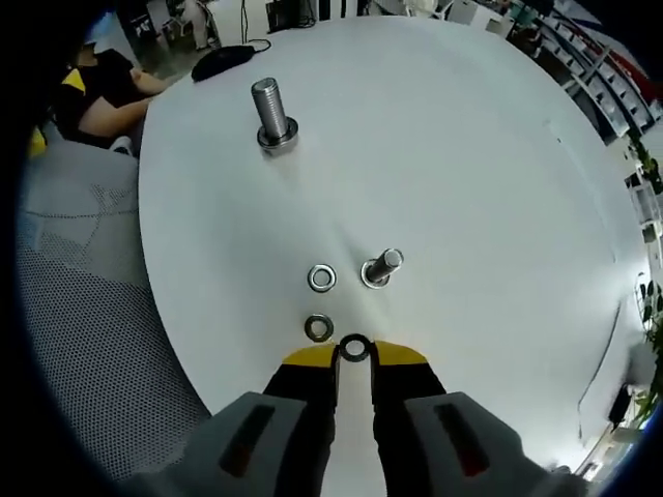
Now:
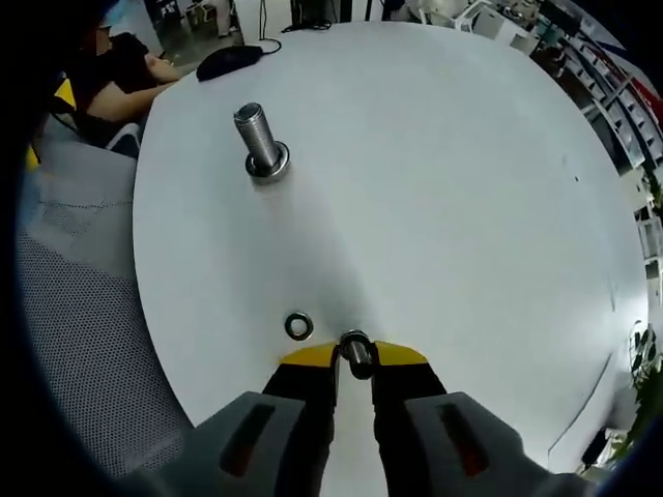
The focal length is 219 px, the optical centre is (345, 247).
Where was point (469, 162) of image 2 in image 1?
[456, 126]
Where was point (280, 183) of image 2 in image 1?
[289, 155]
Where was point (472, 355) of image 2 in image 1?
[494, 294]
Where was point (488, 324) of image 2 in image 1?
[502, 263]
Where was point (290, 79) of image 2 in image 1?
[283, 72]
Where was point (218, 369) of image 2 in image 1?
[239, 345]
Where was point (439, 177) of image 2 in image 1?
[432, 139]
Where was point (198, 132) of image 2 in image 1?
[199, 124]
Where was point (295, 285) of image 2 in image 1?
[316, 240]
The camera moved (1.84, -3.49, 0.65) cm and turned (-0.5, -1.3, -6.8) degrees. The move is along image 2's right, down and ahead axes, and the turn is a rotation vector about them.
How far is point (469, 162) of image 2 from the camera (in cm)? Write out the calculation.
Same point in image 1: (456, 126)
Lens distortion: too large to triangulate
Depth ≈ 18.1 cm
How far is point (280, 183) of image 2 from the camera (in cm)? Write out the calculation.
Same point in image 1: (289, 155)
Lens distortion: too large to triangulate
Depth ≈ 16.7 cm
